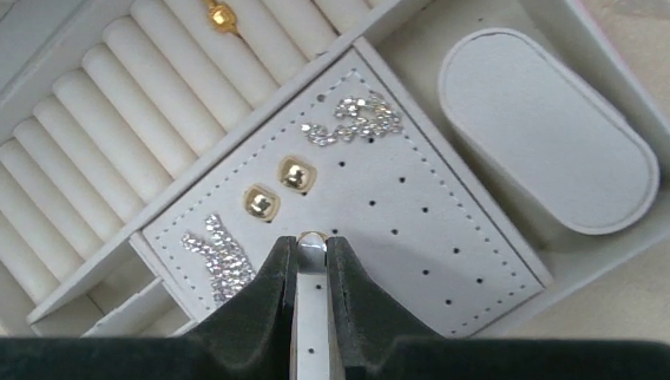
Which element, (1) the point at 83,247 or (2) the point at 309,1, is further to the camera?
(1) the point at 83,247

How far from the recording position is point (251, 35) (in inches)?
6.85

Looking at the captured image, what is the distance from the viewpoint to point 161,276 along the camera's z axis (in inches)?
7.27

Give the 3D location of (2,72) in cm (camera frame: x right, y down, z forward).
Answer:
(-11.9, -4.2, 17.9)

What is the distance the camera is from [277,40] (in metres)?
0.173

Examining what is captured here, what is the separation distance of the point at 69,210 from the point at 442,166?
0.474 ft

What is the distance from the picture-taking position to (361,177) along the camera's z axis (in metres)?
0.168

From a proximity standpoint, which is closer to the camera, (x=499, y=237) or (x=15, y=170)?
(x=499, y=237)

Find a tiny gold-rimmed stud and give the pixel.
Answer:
[309, 240]

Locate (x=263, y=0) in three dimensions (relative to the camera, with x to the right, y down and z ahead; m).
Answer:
(-0.024, -0.064, 0.172)

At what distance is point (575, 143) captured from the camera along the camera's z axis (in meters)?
0.146

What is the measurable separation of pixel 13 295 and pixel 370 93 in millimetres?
161

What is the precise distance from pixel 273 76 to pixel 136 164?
62 millimetres

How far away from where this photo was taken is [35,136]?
194 mm

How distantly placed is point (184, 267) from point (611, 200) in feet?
0.458

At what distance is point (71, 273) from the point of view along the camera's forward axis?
20.0cm

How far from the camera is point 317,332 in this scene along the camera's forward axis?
176 mm

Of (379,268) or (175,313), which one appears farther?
(175,313)
